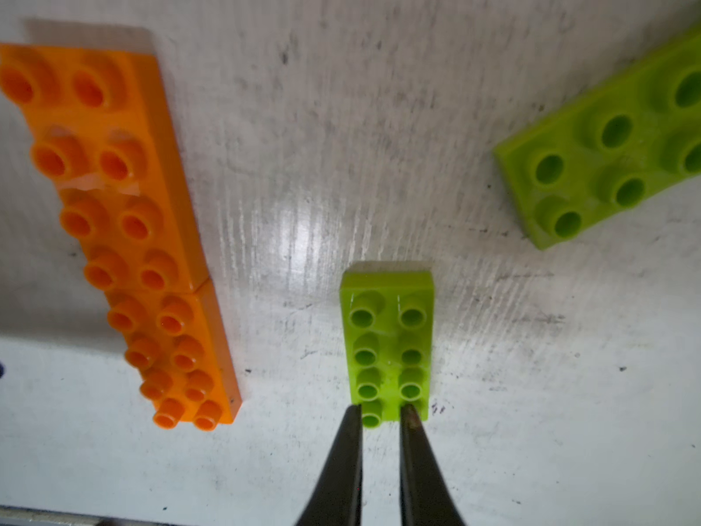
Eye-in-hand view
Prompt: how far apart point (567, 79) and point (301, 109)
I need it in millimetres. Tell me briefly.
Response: My estimate is 77 mm.

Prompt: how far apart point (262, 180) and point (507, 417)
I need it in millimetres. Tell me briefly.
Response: My estimate is 148 mm.

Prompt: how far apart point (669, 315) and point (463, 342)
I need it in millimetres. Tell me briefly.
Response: My estimate is 84 mm.

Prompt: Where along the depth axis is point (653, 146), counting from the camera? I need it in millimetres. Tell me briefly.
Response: About 72 mm.

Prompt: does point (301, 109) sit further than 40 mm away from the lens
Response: Yes.

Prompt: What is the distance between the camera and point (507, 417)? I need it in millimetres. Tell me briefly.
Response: It's 139 mm away.

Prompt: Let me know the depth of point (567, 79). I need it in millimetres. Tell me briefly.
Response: Roughly 78 mm.

